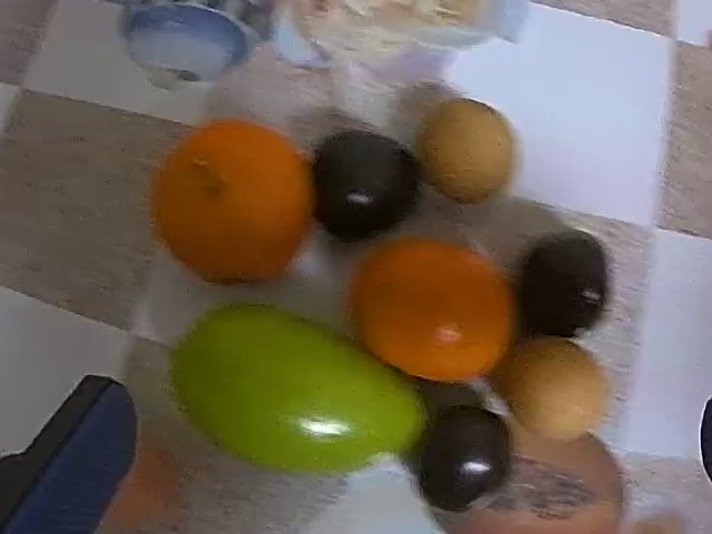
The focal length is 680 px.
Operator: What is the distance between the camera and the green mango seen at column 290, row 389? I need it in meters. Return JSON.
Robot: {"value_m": 0.136}
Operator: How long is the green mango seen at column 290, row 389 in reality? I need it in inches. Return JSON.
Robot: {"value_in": 2.1}
